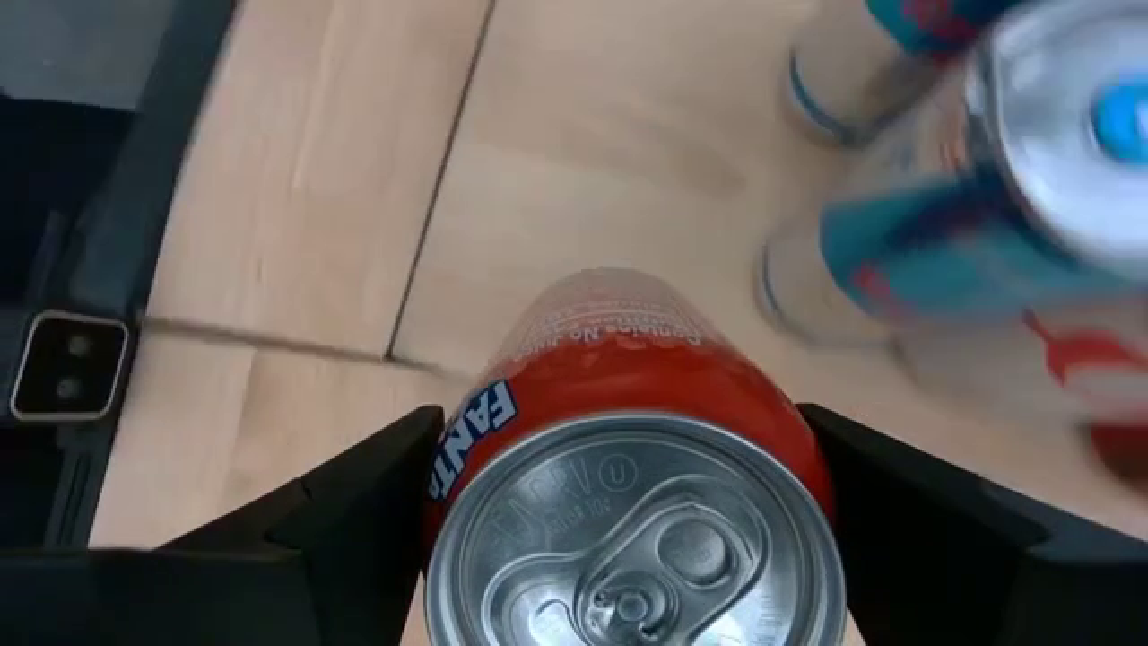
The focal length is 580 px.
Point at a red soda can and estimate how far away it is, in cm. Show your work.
Pixel: (632, 501)
Edges: (434, 458), (820, 456)
Apparent size = √((820 - 434)² + (458 - 456)²) = 386 px
Real size ≈ 5.7 cm
Depth = focal length × real size / apparent size = 580 × 5.7 / 386 = 8.6 cm
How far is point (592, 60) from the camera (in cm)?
24.5
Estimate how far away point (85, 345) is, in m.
0.24
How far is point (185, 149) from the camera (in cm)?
27.4
